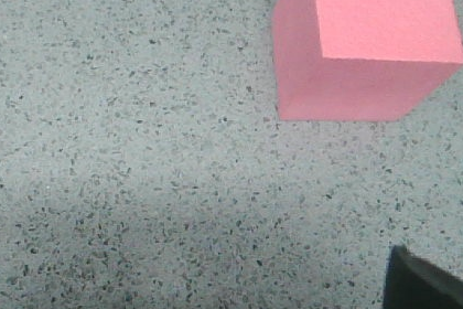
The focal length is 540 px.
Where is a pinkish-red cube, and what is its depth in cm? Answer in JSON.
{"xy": [367, 39], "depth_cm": 21.4}
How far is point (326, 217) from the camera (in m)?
0.248
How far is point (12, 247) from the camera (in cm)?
22.7
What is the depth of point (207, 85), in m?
0.263
